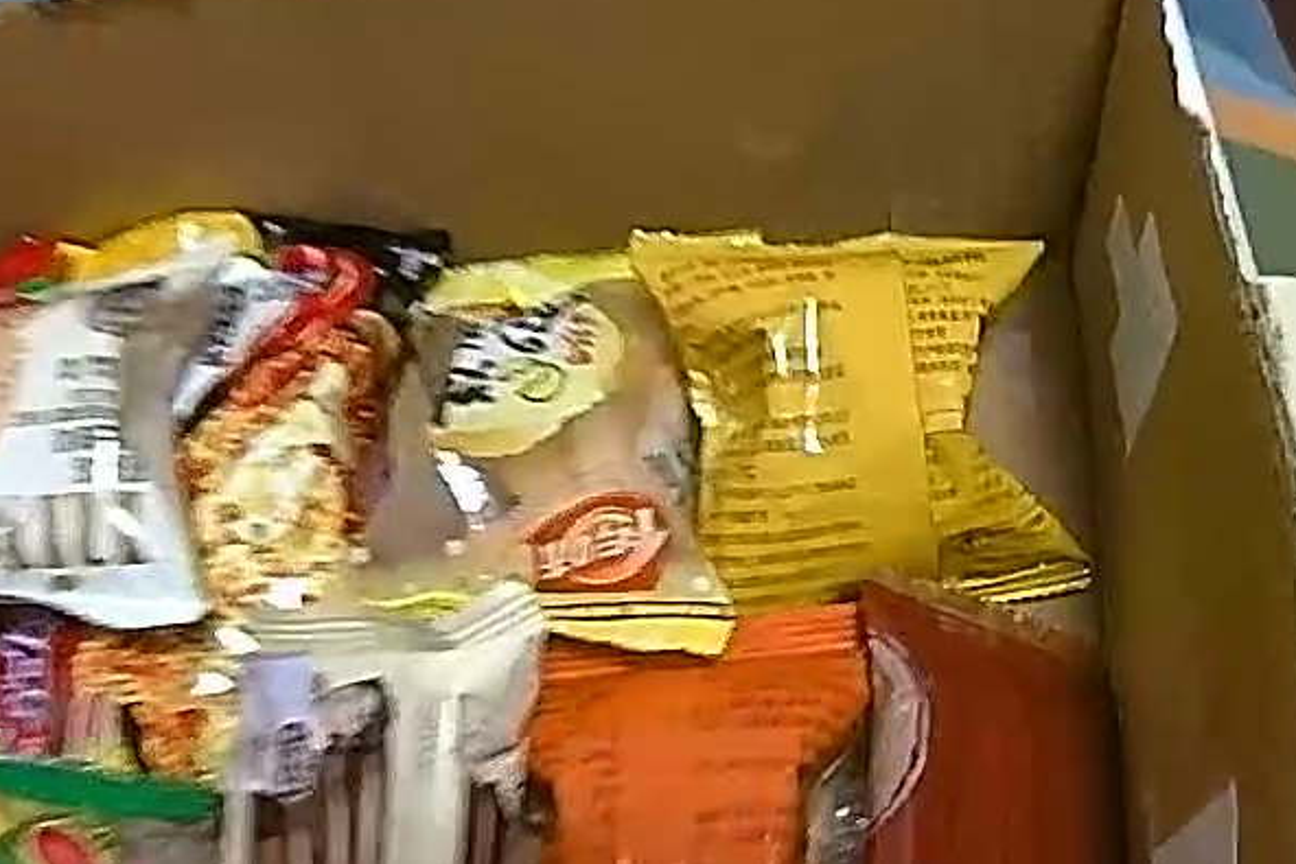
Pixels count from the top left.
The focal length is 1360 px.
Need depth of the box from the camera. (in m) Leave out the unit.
0.273
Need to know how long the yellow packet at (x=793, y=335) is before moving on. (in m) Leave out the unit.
0.073
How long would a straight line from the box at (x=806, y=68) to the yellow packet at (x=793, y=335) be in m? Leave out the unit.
0.064
